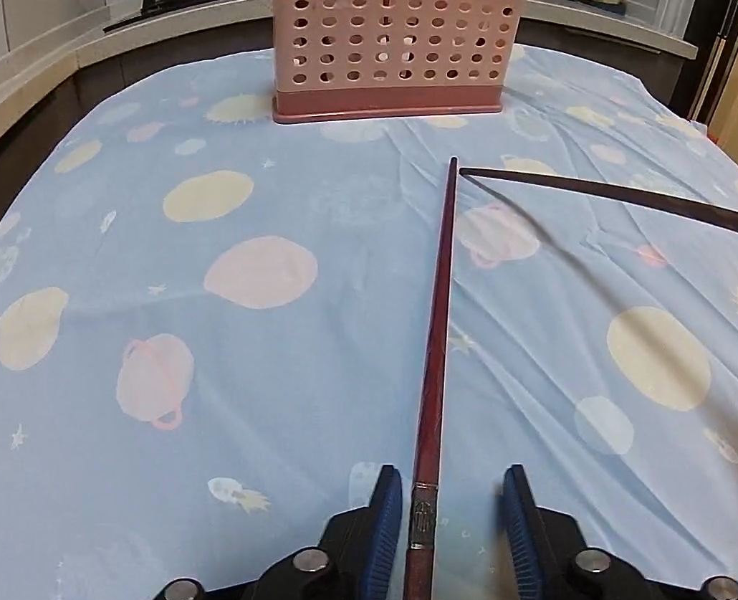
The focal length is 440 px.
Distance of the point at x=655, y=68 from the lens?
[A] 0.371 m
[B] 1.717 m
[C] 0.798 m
C
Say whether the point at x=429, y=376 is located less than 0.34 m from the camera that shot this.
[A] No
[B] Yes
B
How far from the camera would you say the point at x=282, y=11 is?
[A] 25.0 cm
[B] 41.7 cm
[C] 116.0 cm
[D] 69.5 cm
A
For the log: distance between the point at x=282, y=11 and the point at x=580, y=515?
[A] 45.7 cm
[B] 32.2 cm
B
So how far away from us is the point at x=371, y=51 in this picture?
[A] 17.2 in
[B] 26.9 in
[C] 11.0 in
C
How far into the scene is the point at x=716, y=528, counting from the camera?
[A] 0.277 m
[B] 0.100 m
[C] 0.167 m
B
